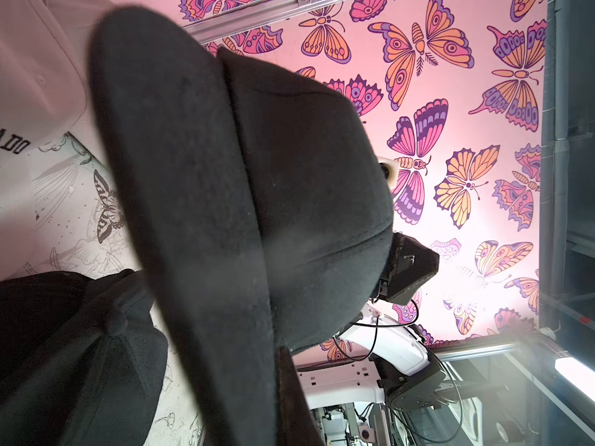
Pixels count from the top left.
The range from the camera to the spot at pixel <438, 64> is 0.66 m.
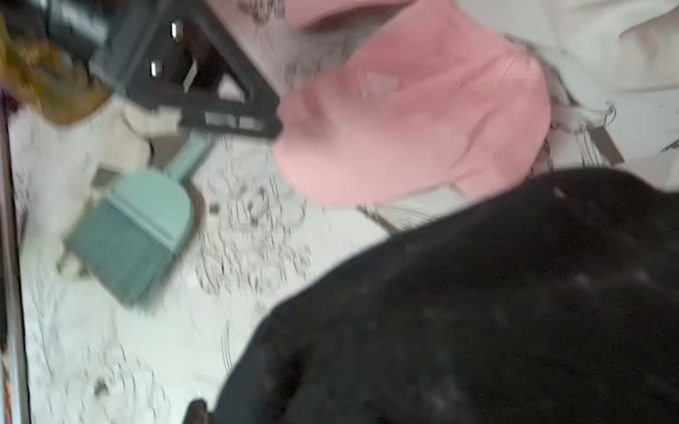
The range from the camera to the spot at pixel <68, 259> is 0.42 m.
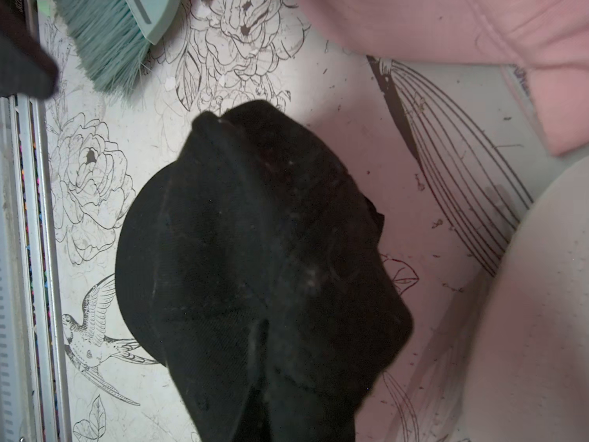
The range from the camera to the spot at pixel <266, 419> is 0.07 m.
